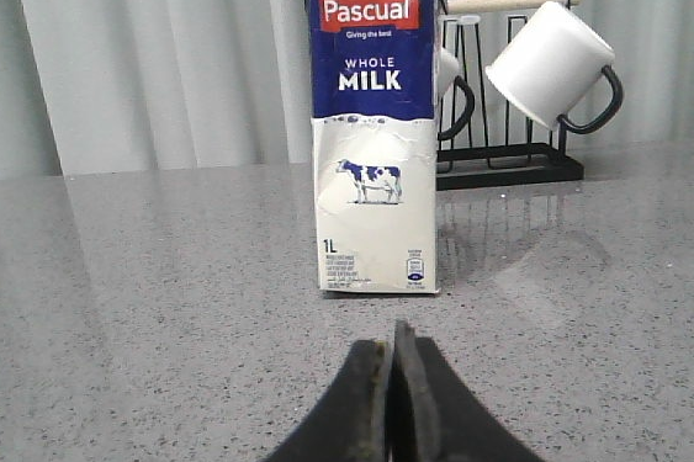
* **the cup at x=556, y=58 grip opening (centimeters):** 12
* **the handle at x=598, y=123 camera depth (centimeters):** 57
